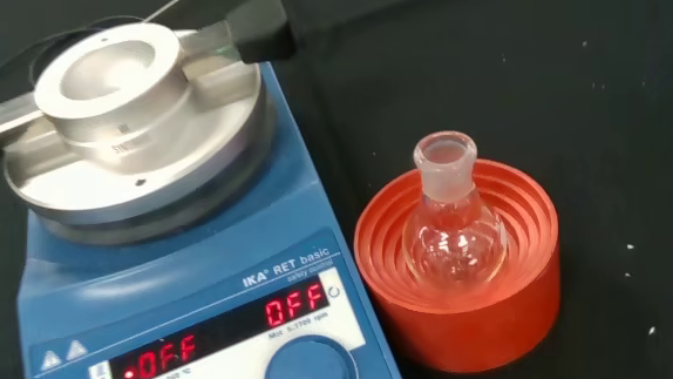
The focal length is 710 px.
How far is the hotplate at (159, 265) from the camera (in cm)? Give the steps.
Actual span ≈ 15.7 cm
Opposite edges: (20, 322), (327, 198)
Span in pixels = √((327 − 20)² + (322 − 198)²) = 331 px
Distance from the camera = focal length × actual span ÷ span in pixels = 710 × 15.7 ÷ 331 = 33.7 cm
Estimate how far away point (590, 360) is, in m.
0.326
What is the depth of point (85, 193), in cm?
34.6
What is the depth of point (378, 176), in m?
0.438
